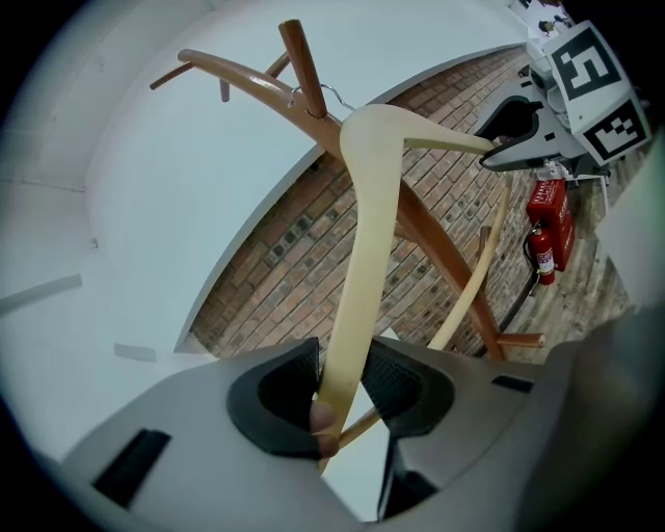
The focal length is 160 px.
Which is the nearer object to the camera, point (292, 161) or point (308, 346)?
point (308, 346)

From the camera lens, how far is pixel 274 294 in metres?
0.601

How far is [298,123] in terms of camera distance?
12.6 centimetres

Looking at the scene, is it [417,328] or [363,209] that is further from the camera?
[417,328]

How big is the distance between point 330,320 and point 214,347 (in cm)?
65.5

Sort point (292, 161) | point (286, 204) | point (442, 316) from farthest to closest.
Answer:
point (442, 316) → point (286, 204) → point (292, 161)

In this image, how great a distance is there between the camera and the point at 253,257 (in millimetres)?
572

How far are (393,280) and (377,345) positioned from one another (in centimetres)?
55.7

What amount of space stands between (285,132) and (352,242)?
0.419 metres

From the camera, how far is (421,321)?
2.069 feet

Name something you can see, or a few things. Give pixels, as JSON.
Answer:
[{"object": "hanger", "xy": [366, 240]}, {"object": "rack", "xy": [302, 99]}]

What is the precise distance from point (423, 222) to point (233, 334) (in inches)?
33.18

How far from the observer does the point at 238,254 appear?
0.568 meters

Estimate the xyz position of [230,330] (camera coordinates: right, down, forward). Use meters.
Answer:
(-0.496, 0.319, 0.633)

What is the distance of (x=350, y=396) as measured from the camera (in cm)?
7.7

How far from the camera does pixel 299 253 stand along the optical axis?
0.572 meters

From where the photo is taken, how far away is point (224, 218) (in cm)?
40.3

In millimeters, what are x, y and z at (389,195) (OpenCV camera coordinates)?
(32, -40, 85)
